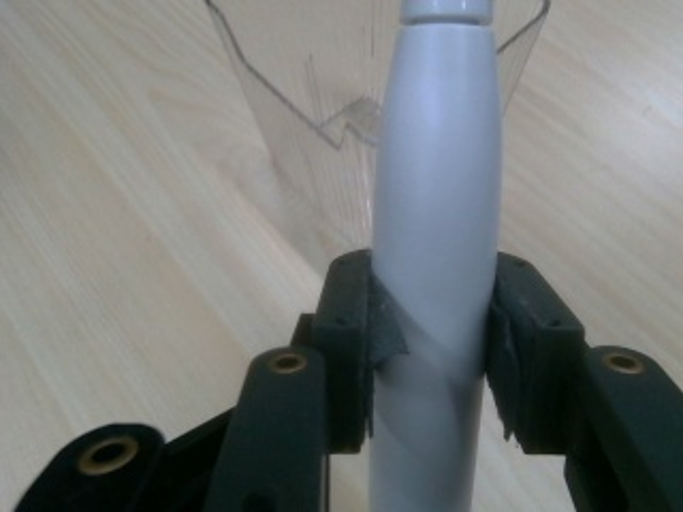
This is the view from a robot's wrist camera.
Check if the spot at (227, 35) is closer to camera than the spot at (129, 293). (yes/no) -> Yes.
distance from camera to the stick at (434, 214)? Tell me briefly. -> It's roughly 82 mm from the lens.
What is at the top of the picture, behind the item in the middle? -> A clear, see-through object with dark edges
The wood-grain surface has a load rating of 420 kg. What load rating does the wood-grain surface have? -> The wood-grain surface has a load rating of 420 kg.
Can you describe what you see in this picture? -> A black two-fingered gripper is closed around a smooth, pale grey-white rod-shaped object above a light wood-grain surface, with a clear, see-through object behind it.
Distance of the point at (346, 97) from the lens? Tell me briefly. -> Roughly 294 mm.
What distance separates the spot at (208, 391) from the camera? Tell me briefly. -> Looks like 227 mm.
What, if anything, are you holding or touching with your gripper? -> A pale grey-white, rod-shaped object
